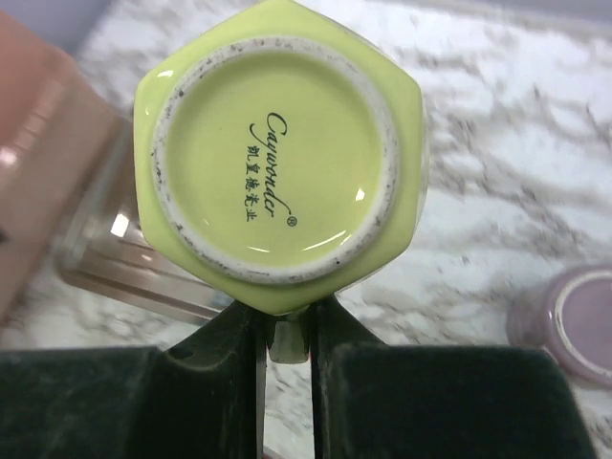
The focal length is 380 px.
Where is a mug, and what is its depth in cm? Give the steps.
Location: (281, 131)
Endpoints: (143, 79), (412, 233)
Size in the image = sqrt((412 - 143)^2 + (233 - 79)^2) = 310 px
Actual size ≈ 6.3 cm
Depth = focal length * actual size / size in the image = 380 * 6.3 / 310 = 7.7 cm
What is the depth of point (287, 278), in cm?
7.3
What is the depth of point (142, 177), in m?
0.074
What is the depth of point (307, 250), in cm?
7.4
